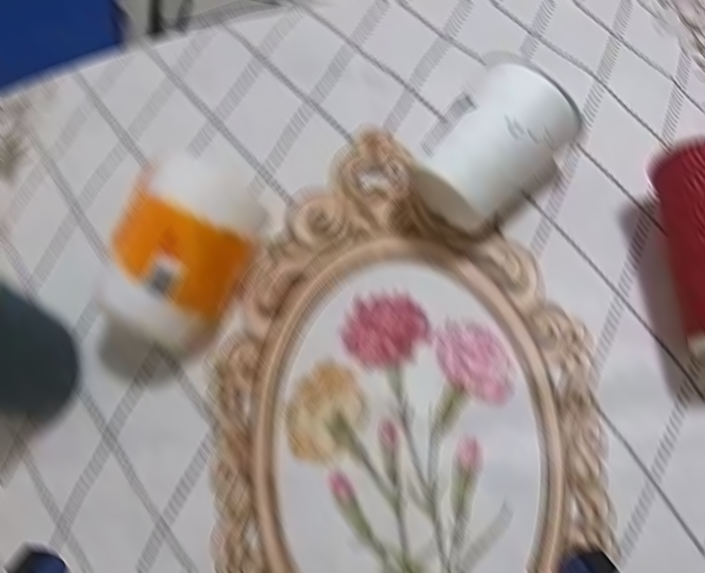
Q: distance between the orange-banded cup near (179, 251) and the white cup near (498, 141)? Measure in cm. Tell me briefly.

Just about 17.1 cm.

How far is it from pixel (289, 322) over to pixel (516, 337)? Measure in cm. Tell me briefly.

Looks like 12.6 cm.

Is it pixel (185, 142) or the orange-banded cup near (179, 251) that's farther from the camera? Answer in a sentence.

I think pixel (185, 142).

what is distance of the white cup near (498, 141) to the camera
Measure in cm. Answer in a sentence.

It's about 29.4 cm away.

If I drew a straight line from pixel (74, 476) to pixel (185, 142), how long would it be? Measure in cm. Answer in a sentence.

The distance is about 23.0 cm.

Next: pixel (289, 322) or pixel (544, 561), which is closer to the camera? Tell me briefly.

Closer: pixel (544, 561)

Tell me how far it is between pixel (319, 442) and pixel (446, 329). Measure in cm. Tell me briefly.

Close to 9.2 cm.

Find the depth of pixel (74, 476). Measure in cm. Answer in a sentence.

It's roughly 30.4 cm from the lens.

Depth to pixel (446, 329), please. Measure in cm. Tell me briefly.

Estimated at 31.8 cm.

